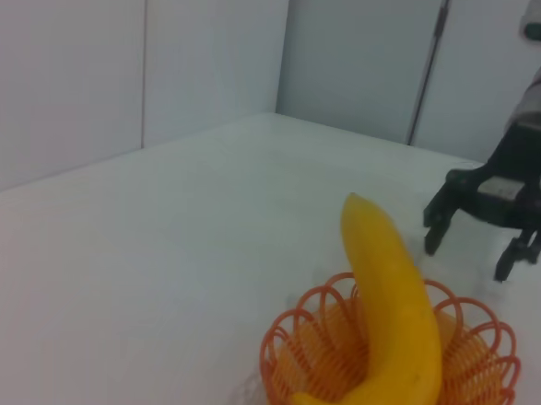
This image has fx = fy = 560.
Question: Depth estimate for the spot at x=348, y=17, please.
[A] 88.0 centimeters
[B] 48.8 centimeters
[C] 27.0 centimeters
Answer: A

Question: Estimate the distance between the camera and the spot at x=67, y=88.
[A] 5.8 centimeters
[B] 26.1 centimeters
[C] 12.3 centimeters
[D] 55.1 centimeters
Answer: D

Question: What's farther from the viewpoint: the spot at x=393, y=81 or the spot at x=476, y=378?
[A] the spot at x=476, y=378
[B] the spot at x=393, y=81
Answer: B

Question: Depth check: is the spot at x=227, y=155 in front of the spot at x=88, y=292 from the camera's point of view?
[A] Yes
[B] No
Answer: B

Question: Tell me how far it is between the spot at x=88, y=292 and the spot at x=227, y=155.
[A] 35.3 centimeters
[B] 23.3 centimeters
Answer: A

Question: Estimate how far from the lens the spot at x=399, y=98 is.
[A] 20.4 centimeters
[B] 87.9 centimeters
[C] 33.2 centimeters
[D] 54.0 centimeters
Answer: B

